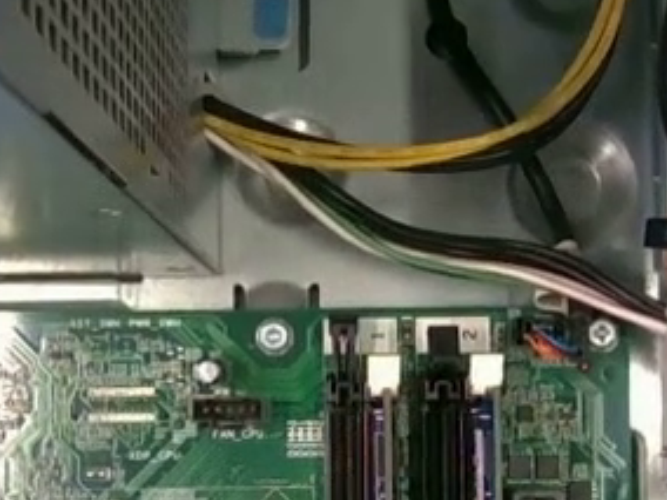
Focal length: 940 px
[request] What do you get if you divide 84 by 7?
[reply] 12
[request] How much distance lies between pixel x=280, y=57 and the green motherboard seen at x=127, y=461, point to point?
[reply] Roughly 4.0 inches.
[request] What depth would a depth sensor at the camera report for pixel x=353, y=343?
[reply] I'd estimate 7.9 inches.
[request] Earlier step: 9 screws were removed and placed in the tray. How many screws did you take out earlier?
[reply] I removed 9 screws earlier.
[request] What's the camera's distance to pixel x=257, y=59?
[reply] Approximately 9.0 inches.
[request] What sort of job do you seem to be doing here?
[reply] Working inside a desktop computer
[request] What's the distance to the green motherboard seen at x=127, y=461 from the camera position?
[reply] That's 8.0 inches.
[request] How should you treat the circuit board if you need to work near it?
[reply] Gently, avoiding static and pressure
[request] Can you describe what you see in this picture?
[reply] The inside of a metal computer case, with a green circuit board at the bottom, a perforated metal box at the upper left, and bundles of colored cables running across.
